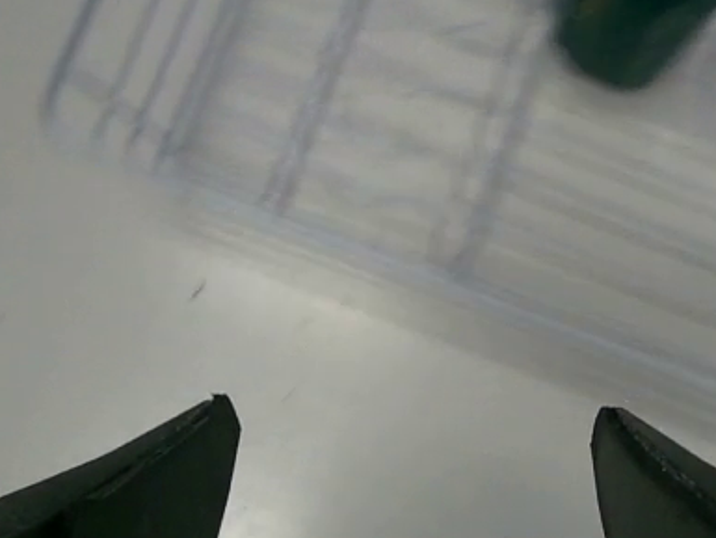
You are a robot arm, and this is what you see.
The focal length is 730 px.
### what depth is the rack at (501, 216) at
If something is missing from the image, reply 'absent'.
I'd say 0.426m.

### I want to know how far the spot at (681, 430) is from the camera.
Roughly 0.402m.

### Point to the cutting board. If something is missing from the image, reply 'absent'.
absent

